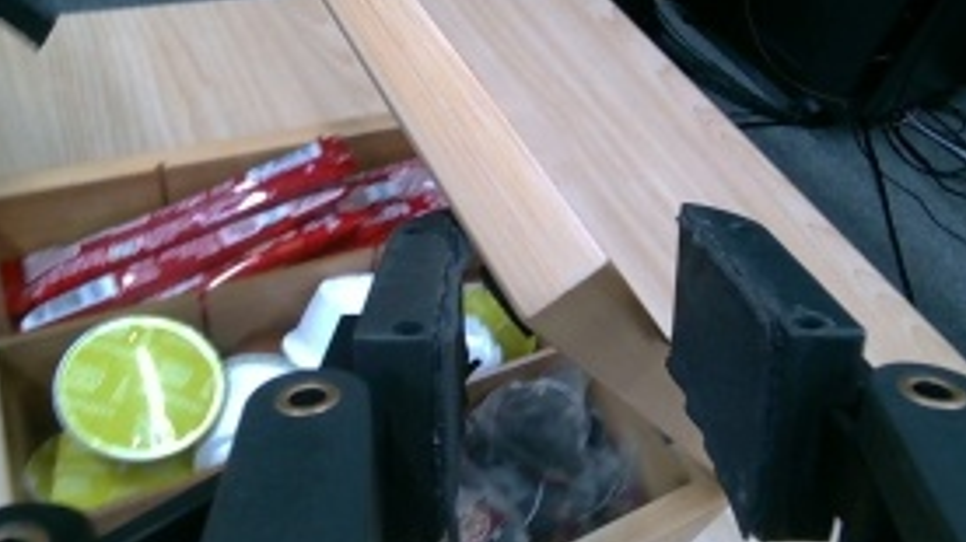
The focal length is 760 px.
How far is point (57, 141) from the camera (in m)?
0.411
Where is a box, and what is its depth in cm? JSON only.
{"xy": [19, 215], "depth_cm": 30.0}
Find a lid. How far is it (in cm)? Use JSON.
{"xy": [138, 379], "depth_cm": 25.8}
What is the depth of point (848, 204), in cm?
158.5
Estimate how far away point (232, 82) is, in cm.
47.5
